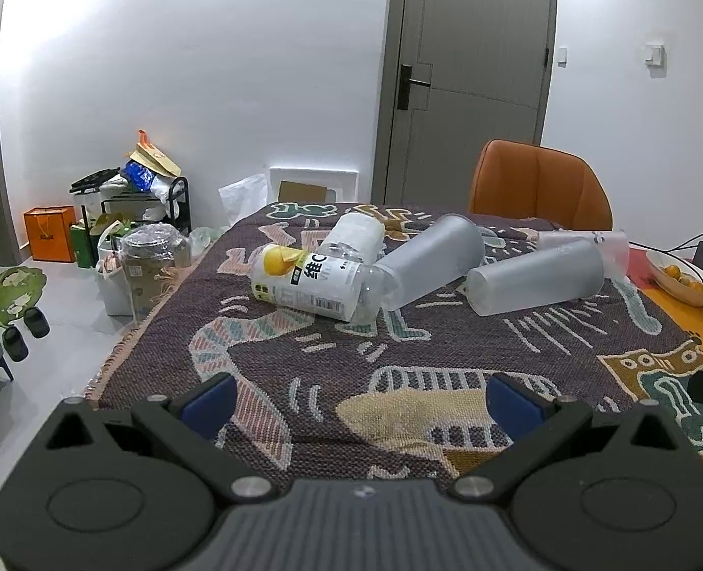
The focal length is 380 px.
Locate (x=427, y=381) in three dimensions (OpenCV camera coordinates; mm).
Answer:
(67, 85, 324)

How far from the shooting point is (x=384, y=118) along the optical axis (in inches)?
68.96

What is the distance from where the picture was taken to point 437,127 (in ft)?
5.806

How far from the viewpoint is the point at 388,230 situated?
24.39 inches

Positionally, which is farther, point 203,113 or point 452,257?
point 203,113

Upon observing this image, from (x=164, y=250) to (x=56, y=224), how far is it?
128.2 centimetres

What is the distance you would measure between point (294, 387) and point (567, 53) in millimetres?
1971

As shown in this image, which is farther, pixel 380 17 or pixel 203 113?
pixel 203 113

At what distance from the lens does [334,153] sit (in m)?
1.844

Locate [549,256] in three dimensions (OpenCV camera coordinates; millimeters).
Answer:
(249, -37, 431)

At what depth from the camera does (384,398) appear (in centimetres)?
30.1

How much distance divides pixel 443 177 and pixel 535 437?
1.964m

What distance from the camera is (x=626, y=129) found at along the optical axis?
3.513ft

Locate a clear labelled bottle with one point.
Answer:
(315,283)

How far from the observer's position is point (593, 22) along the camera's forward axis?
1.115 meters

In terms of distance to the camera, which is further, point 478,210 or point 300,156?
point 300,156

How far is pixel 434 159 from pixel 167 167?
1.381 metres

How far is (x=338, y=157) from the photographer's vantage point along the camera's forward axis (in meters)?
1.851

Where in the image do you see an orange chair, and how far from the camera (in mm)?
(538, 186), 983 mm
